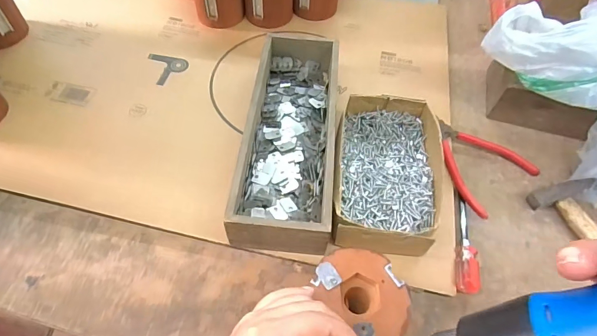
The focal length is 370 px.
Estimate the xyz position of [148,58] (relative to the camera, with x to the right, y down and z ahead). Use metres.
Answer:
(-0.225, -0.164, 0.545)

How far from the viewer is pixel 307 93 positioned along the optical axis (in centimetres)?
50.2

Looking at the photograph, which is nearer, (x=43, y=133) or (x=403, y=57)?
(x=43, y=133)

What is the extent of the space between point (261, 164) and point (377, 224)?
0.461ft

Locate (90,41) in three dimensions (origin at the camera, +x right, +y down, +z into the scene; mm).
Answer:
(-327, -198, 565)

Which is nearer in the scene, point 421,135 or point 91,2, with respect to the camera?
point 421,135

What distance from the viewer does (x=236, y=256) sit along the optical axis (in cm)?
40.7

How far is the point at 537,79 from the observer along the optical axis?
448 mm

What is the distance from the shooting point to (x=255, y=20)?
59.9 cm

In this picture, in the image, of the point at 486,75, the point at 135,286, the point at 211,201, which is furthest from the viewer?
the point at 486,75

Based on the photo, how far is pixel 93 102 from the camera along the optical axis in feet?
1.625

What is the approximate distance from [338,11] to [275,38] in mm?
181

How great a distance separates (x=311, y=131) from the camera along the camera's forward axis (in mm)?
468

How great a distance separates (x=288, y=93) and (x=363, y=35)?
188 millimetres

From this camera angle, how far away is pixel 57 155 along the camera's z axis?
0.457m

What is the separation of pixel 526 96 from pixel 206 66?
437mm

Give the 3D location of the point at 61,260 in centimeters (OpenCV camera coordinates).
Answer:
(-25.2, 9.8, 39.5)

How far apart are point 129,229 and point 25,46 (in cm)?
36.2

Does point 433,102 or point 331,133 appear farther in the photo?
point 433,102

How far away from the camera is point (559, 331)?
139mm

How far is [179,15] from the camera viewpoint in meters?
0.613

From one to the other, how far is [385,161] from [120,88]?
0.372 meters

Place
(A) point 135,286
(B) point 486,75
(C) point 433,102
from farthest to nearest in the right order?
(B) point 486,75 → (C) point 433,102 → (A) point 135,286
